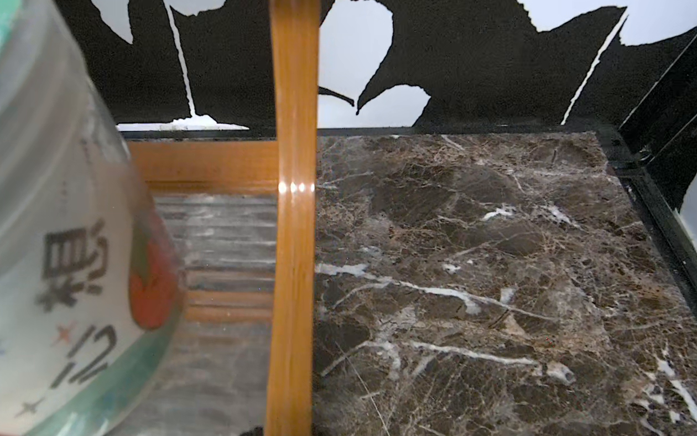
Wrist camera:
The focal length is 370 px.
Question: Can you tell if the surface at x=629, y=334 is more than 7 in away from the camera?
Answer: yes

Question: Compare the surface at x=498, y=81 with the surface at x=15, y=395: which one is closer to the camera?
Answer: the surface at x=15, y=395

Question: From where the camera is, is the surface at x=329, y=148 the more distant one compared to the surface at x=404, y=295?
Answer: yes

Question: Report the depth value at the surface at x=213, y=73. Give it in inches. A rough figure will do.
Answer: 14 in

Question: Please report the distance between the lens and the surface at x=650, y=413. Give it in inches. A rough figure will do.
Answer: 11 in

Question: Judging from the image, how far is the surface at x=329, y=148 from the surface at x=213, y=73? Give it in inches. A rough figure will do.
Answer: 5 in

